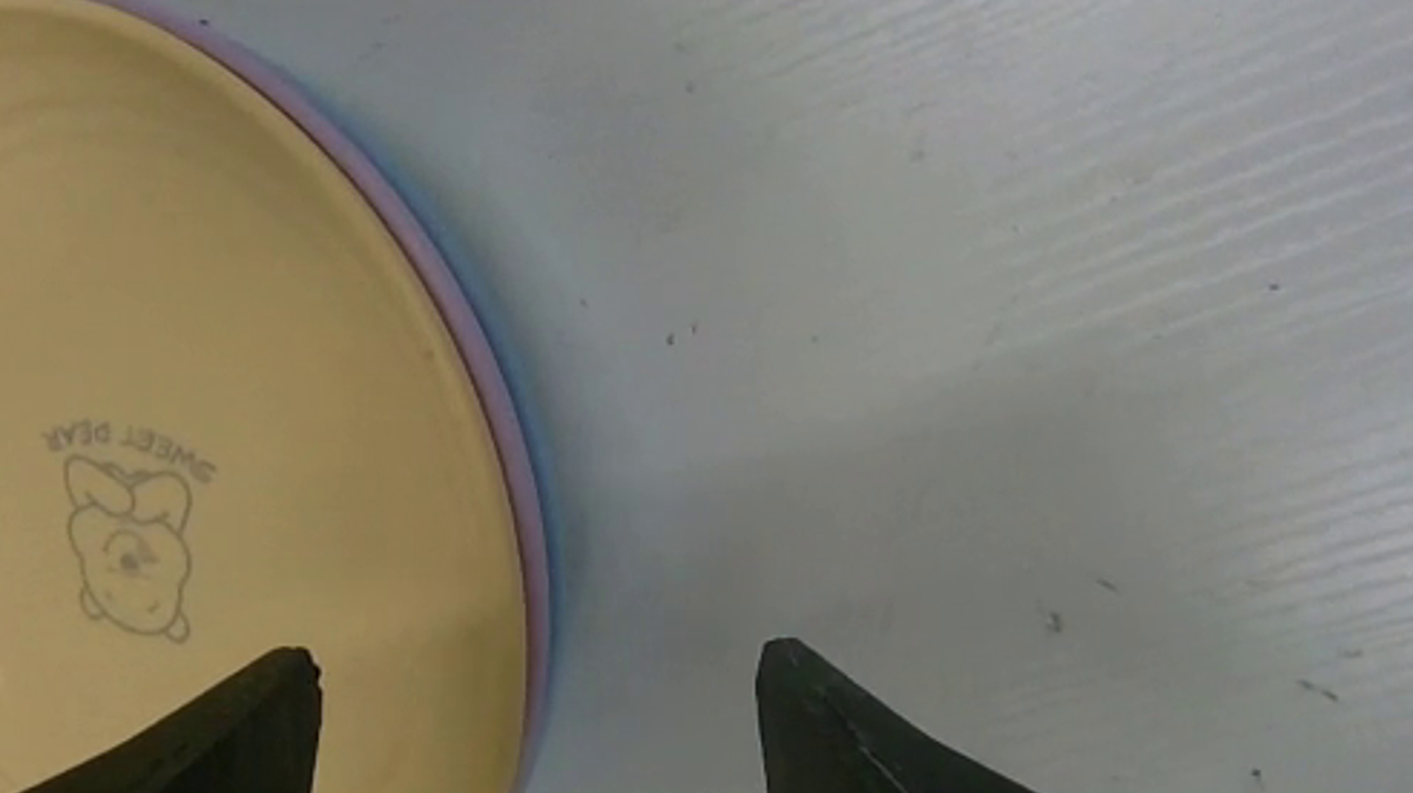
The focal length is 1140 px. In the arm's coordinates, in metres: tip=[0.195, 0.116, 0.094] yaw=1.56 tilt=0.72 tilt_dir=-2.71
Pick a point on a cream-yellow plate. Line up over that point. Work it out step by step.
Cream-yellow plate: pixel (96, 412)
Where the gripper would land: (680, 539)
Gap right in the picture ≈ -0.111 m
Gap up in the picture ≈ 0.023 m
Picture right, in the arm's axes = (cos(yaw), sin(yaw)) = (cos(1.56), sin(1.56)) = (0.011, 1.000)
Picture up, in the arm's axes = (-sin(yaw), cos(yaw)) = (-1.000, 0.011)
Move = gap right × picture right + gap up × picture up = -0.111 × (0.011, 1.000) + 0.023 × (-1.000, 0.011) = (-0.024, -0.111) m
New position = tip + move = (0.195, 0.116) + (-0.024, -0.111) = (0.171, 0.005) m
Distance to move = √((-0.024)² + (-0.111)²) = 0.114 m
Lined up before the move (within 0.02 m)? 0.114 ≥ 0.02, so no
